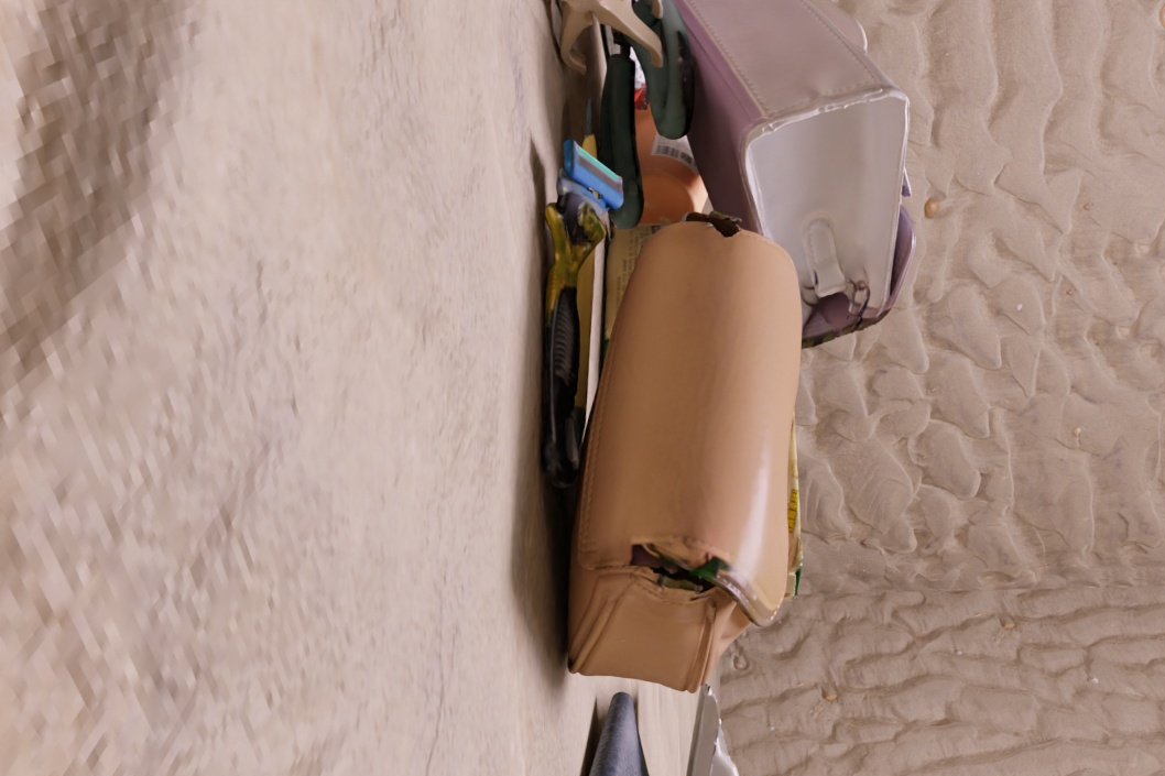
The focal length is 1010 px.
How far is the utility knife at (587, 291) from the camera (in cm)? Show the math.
Edges: (587, 99), (587, 421)
Actual span parallel to the image plane ≈ 15.4 cm
Apparent span = 421 - 99 = 322 px
Distance from the camera = focal length × actual span / apparent span = 1010 × 15.4 / 322 = 48.3 cm
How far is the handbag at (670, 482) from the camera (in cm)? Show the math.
Edges: (728, 218), (667, 686)
Actual span parallel to the image plane ≈ 21.4 cm
Apparent span = √((728 - 667)² + (686 - 218)²) = 472 px
Distance from the camera = focal length × actual span / apparent span = 1010 × 21.4 / 472 = 45.8 cm
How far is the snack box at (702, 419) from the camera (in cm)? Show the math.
Edges: (716, 217), (683, 607)
Actual span parallel to the image plane ≈ 23.8 cm
Apparent span = √((716 - 683)² + (607 - 217)²) = 391 px
Distance from the camera = focal length × actual span / apparent span = 1010 × 23.8 / 391 = 61.5 cm
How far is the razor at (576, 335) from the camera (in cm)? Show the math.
Edges: (589, 152), (545, 474)
Actual span parallel to the image plane ≈ 13.7 cm
Apparent span = √((589 - 545)² + (474 - 152)²) = 325 px
Distance from the camera = focal length × actual span / apparent span = 1010 × 13.7 / 325 = 42.6 cm
